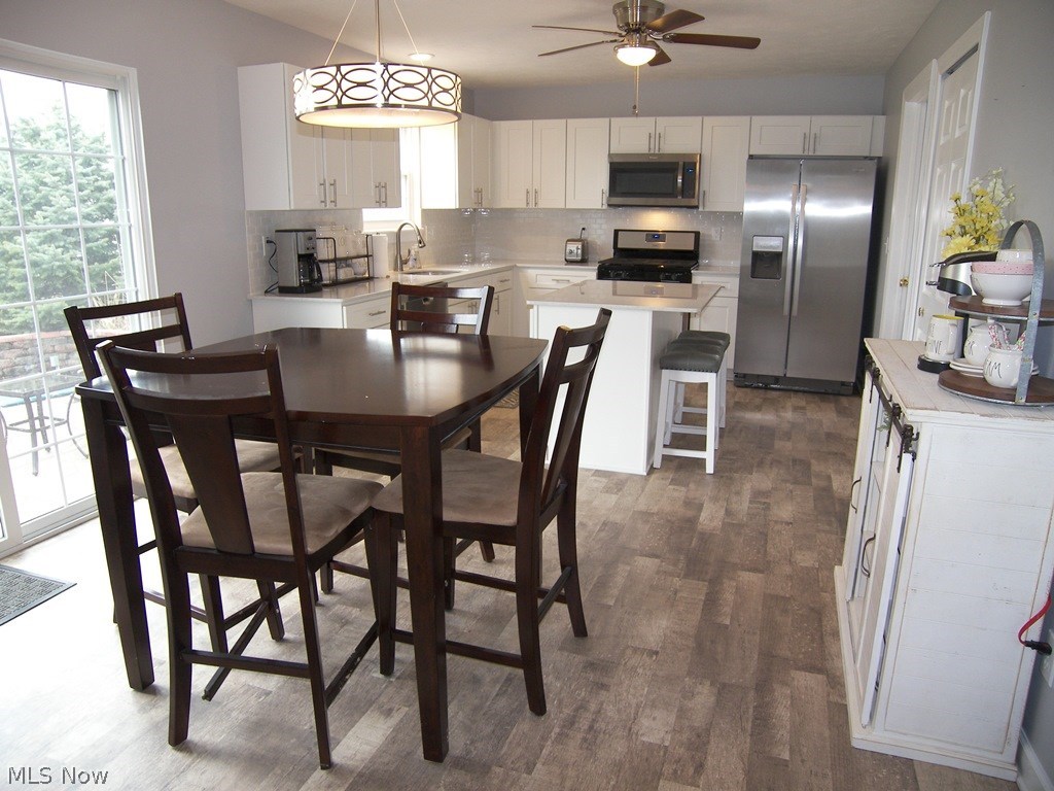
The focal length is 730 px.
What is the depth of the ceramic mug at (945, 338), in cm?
211.8
